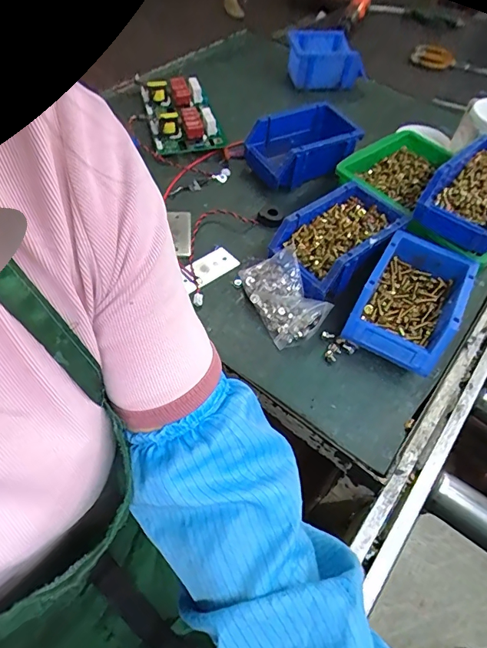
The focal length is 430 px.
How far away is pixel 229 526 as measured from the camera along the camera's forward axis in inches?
10.07

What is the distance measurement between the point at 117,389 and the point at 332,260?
14.91 inches

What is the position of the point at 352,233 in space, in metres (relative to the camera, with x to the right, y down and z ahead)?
(0.145, -0.120, 0.574)

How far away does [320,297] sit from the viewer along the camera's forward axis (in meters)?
0.529

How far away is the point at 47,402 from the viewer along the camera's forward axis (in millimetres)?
211

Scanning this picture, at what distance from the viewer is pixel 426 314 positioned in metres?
0.525

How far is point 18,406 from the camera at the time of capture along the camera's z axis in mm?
200

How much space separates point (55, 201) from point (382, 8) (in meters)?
1.364

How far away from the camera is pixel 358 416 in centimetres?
47.0

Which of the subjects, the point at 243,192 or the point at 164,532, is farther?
the point at 243,192

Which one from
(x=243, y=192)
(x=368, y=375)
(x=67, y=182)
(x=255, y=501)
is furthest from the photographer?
(x=243, y=192)

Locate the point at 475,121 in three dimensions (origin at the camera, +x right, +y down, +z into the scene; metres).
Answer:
(0.326, -0.285, 0.618)

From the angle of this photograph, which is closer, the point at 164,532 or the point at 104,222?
the point at 104,222

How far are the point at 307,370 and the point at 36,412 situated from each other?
0.347 metres

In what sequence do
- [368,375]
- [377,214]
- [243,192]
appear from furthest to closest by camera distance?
[243,192], [377,214], [368,375]

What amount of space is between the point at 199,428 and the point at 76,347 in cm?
9.1

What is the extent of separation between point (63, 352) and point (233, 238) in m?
0.442

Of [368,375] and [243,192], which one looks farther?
[243,192]

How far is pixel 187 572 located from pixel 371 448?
0.244 meters

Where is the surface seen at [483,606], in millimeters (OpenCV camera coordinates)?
(222, 262, 393)

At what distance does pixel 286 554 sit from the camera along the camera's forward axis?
254 millimetres

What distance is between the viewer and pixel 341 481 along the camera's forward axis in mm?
481

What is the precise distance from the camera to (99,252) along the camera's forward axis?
20.4 centimetres
